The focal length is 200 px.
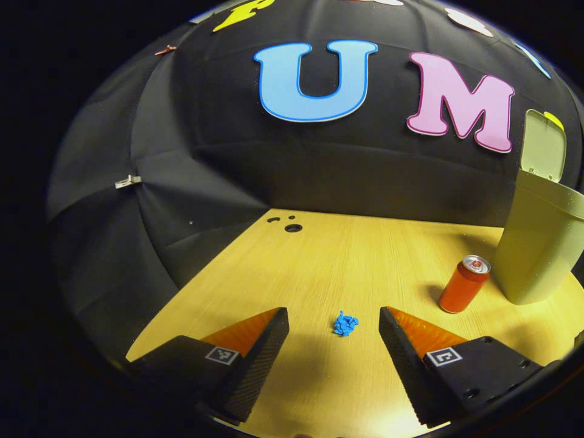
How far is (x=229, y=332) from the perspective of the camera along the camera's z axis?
0.105 metres

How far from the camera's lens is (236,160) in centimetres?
58.8

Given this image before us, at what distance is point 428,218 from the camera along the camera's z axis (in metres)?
0.505

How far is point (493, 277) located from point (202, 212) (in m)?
0.911

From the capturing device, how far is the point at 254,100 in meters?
0.457

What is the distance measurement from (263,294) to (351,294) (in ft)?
0.527

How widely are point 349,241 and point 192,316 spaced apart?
1.351 ft

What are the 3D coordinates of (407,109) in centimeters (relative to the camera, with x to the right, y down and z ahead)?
(26.9, -32.3, 35.2)

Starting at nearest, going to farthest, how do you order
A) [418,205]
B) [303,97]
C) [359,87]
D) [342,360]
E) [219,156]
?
[342,360], [359,87], [303,97], [418,205], [219,156]

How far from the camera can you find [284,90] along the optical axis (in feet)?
1.372

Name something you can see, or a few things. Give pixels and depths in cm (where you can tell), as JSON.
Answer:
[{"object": "wooden worktop", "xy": [330, 256], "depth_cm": 43.0}, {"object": "garbage bin", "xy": [543, 249]}, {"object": "crumpled paper", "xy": [345, 323], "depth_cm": 25.0}, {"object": "pop can", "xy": [463, 283], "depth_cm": 19.2}]

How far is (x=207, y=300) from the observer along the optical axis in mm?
316

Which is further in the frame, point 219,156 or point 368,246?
point 219,156

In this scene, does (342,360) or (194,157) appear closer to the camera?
(342,360)

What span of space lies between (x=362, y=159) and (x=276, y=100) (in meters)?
0.304

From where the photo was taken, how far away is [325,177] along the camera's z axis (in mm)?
545

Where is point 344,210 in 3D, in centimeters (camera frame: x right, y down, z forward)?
(16.4, -3.2, 59.3)

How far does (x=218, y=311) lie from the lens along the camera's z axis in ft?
0.960
